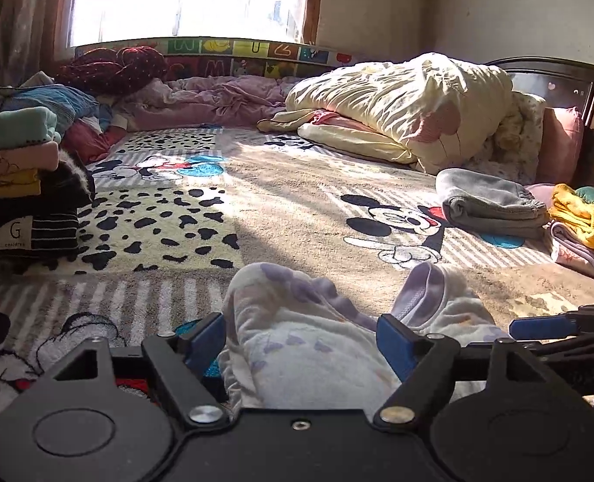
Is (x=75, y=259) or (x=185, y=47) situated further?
(x=185, y=47)

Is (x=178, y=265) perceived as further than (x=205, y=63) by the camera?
No

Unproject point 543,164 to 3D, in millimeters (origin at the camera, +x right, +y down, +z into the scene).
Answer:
(831, -261, 837)

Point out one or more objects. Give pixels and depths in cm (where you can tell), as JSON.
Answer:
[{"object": "shirt", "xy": [301, 346]}, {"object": "window", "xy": [188, 4]}, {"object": "puffy quilt", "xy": [409, 99], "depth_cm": 84.3}, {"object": "blanket", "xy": [301, 207], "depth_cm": 52.0}]

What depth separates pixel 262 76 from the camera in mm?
1555

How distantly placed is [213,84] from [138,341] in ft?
4.533

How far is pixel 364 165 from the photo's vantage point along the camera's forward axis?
80.9cm

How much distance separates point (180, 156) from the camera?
75.2 cm

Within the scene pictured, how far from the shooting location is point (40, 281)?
27.1 cm

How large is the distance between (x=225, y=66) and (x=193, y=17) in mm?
346

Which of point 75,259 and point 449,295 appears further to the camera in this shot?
point 75,259

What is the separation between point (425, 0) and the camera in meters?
1.509

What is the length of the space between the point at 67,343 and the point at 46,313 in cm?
5.5

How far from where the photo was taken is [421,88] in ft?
2.766

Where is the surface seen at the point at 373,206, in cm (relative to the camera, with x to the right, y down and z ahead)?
(13.4, -6.0, 55.7)

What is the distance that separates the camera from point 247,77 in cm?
136.5

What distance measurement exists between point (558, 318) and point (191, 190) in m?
0.552

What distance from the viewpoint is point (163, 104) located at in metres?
1.117
